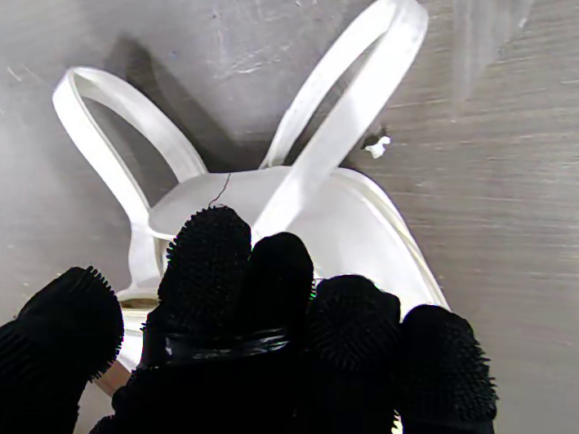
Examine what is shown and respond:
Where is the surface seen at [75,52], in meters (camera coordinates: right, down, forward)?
(-0.115, -0.089, 0.230)

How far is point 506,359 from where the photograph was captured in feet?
0.91

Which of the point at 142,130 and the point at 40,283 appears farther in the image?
the point at 40,283

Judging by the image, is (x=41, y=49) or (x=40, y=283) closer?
(x=41, y=49)

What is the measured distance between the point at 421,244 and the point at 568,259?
0.06m

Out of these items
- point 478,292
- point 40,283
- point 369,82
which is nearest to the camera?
point 369,82

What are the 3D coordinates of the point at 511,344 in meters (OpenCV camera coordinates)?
(0.118, 0.071, 0.269)

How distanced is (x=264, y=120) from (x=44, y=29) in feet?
0.42

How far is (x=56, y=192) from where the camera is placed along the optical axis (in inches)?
12.14

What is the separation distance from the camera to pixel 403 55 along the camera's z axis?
175mm

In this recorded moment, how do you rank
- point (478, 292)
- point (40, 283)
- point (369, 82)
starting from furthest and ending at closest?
point (40, 283) → point (478, 292) → point (369, 82)

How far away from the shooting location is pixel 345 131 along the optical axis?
0.587 ft

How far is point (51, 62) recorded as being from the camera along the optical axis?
238mm

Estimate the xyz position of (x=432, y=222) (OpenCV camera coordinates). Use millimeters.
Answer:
(66, 3, 235)

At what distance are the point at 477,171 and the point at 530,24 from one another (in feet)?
0.19

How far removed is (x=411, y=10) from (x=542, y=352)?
195mm

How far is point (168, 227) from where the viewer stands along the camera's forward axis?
0.20 meters

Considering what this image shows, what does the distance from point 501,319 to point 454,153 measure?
10.4 cm

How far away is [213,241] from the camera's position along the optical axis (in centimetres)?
10.9

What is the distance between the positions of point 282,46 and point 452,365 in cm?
14.6

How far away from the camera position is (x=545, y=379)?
27.8cm

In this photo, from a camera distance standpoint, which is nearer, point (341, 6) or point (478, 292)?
point (341, 6)

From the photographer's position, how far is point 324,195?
0.704 feet
